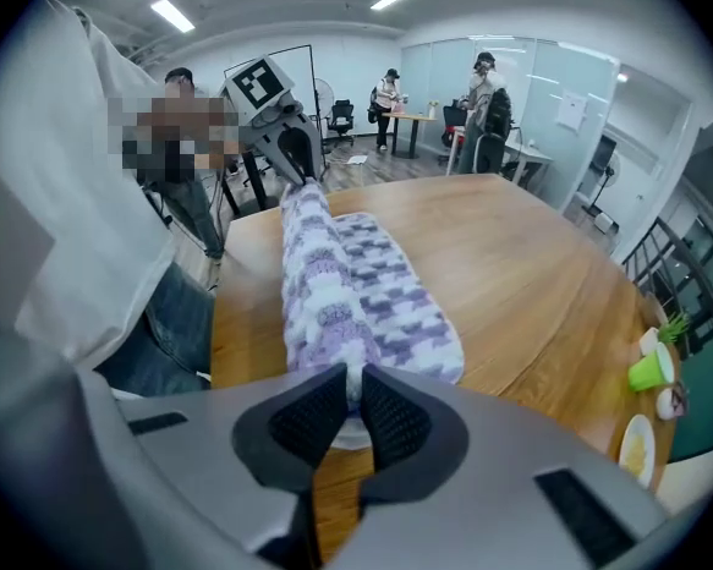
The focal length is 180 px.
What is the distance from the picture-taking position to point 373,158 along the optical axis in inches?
117.81

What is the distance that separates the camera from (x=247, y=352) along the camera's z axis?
19.3cm

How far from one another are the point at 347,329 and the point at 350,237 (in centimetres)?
22.2

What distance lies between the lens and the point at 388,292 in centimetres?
23.8

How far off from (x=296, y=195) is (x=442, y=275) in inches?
10.07

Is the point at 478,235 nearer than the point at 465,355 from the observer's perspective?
No

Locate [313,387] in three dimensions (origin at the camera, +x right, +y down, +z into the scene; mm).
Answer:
(-20, 47, 78)

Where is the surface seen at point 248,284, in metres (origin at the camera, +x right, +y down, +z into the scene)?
(-0.163, 0.000, 0.257)

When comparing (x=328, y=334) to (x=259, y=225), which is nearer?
(x=328, y=334)

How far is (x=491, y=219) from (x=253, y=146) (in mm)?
503

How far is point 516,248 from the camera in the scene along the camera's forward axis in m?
0.306

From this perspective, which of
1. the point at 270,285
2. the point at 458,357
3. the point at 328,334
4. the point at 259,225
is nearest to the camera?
the point at 328,334

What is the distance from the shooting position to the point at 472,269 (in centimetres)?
27.9

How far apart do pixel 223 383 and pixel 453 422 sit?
0.741ft

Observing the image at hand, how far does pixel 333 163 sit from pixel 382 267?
11.316 feet

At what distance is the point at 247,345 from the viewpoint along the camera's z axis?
0.198 metres

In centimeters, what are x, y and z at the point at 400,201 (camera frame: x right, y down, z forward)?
(10.9, -20.6, 42.0)

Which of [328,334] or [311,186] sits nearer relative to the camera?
[328,334]

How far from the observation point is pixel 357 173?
256.8 centimetres

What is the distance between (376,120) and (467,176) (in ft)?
12.334

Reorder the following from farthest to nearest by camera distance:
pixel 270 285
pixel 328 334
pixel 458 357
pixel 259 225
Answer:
pixel 259 225, pixel 270 285, pixel 458 357, pixel 328 334

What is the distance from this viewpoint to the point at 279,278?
26.2 centimetres

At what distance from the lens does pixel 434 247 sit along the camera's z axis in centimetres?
31.5
